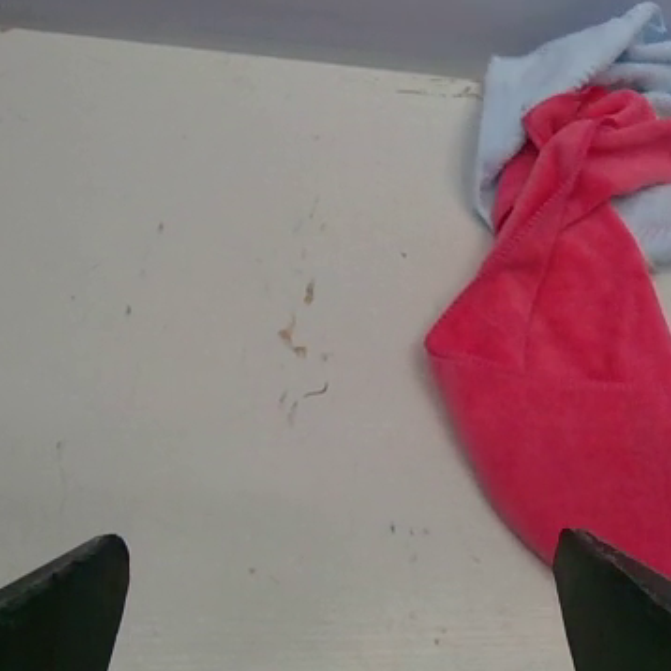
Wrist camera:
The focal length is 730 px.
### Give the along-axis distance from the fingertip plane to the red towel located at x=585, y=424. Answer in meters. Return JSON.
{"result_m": 0.202}

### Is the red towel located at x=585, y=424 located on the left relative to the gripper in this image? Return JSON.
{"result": false}

